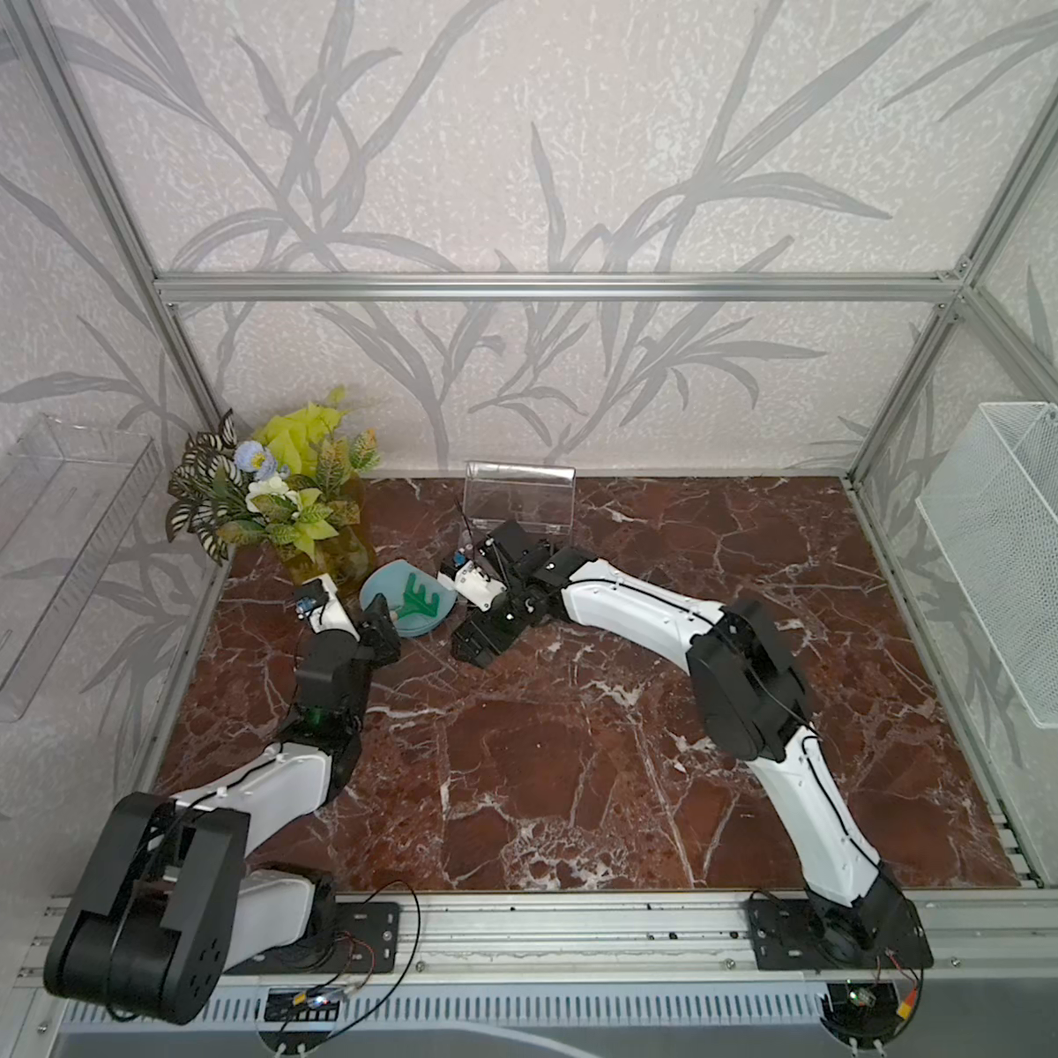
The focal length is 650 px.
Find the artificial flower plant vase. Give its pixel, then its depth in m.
(291, 484), 0.908 m
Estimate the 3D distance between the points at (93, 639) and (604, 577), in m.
0.685
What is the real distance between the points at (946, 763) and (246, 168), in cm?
123.0
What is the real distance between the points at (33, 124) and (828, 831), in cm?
115.6
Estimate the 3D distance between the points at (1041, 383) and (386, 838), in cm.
100.2
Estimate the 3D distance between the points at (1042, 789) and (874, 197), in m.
0.822
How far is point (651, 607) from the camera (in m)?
0.643
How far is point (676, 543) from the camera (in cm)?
113.6
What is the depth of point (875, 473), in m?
1.232
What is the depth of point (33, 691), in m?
0.604
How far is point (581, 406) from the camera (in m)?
1.167
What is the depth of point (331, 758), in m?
0.646
